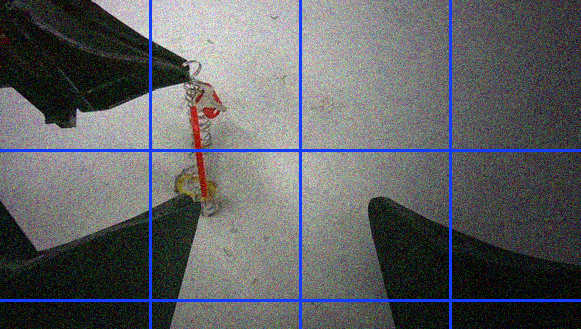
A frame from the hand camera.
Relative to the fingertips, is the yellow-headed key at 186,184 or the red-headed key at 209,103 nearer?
the red-headed key
